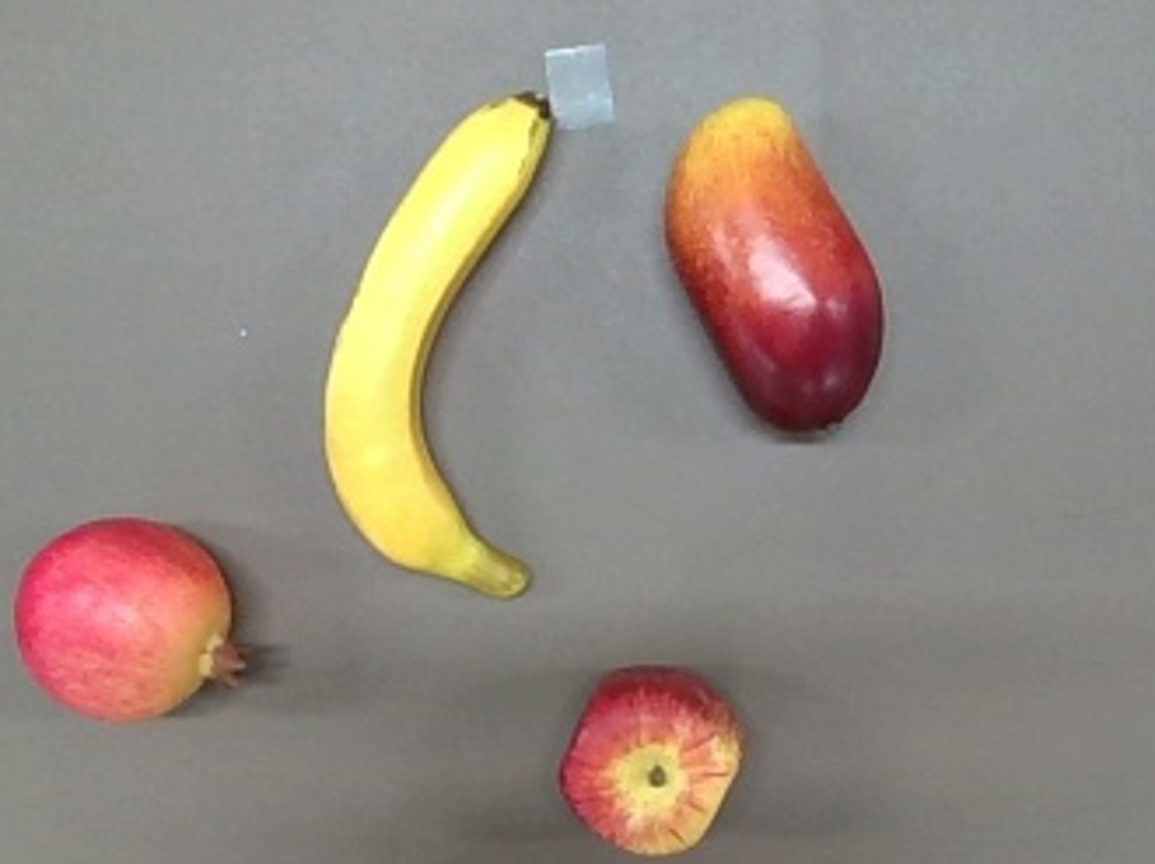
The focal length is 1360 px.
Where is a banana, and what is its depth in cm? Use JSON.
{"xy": [474, 180], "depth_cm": 49.4}
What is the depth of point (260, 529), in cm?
55.1
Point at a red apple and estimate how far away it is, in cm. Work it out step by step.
Position in the image: (652, 757)
Endpoints: (610, 842), (693, 676)
Apparent span = √((693 − 610)² + (842 − 676)²) = 186 px
Actual span ≈ 6.9 cm
Depth = focal length × actual span ÷ apparent span = 1360 × 6.9 ÷ 186 = 50.5 cm
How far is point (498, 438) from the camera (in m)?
0.541
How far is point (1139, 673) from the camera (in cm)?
54.5
